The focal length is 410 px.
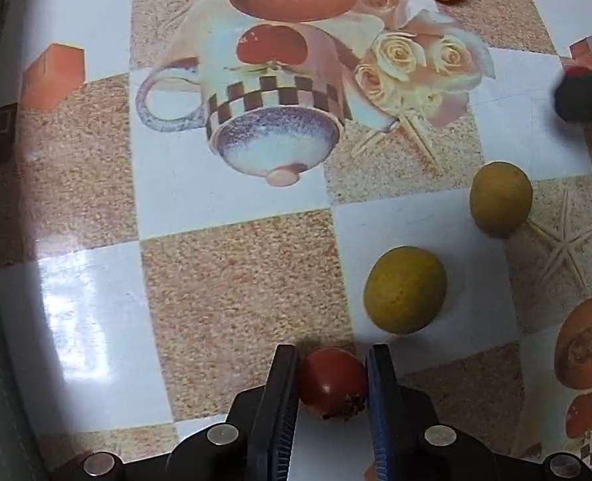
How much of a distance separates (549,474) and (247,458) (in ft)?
0.20

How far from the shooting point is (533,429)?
13.5 centimetres

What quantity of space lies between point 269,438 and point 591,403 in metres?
0.15

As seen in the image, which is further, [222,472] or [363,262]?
[363,262]

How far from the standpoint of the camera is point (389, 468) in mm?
70

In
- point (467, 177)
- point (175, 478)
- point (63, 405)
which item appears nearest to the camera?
point (175, 478)

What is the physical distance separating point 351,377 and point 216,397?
1.87 inches

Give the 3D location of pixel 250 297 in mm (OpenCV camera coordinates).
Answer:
(-15, 18, 133)

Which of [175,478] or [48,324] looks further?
[48,324]

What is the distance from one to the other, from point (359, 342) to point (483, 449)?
6.9cm

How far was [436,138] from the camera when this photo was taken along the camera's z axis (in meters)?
0.15

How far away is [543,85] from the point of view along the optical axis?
6.19 inches

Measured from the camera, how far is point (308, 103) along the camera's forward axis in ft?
0.47

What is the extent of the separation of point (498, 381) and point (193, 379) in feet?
0.37

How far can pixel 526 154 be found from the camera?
15.1 cm

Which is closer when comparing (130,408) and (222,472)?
(222,472)

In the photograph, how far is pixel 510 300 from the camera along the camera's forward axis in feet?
0.47

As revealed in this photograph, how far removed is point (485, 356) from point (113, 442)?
14.0cm

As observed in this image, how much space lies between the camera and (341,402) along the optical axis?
4.20 inches

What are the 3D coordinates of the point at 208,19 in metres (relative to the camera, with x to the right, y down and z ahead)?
(-0.036, -0.087, 0.142)

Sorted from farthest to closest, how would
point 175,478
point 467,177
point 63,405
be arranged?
point 467,177
point 63,405
point 175,478

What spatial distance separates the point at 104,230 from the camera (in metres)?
0.13

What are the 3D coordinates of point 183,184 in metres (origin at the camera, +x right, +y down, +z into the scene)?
(-0.038, -0.019, 0.134)
